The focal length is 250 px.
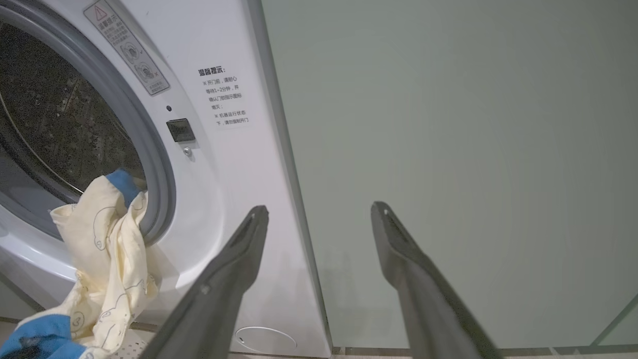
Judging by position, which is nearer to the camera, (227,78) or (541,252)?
(227,78)

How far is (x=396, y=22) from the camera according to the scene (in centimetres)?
17.1

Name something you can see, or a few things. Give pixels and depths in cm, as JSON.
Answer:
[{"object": "pale green cabinet", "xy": [456, 123], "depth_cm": 20.6}]

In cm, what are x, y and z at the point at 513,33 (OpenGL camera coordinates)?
(13.6, 10.2, -16.9)

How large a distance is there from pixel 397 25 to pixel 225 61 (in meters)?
0.130

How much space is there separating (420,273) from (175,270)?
0.415 metres

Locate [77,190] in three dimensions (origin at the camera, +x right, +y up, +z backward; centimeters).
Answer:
(-42.3, -1.9, -42.7)

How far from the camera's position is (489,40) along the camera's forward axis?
17.2 cm

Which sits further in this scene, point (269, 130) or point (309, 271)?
point (309, 271)

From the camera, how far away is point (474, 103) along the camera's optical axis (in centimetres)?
19.6

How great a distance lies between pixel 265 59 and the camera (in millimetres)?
192

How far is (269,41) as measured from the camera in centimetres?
18.5

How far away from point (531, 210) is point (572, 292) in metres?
0.178

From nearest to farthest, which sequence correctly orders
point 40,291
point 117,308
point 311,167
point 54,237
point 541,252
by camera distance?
point 311,167 → point 541,252 → point 117,308 → point 54,237 → point 40,291

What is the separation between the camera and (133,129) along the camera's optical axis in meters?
0.253

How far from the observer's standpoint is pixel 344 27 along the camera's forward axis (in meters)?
0.175

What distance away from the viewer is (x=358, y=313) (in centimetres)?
36.9

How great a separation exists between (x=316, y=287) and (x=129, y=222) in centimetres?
27.1
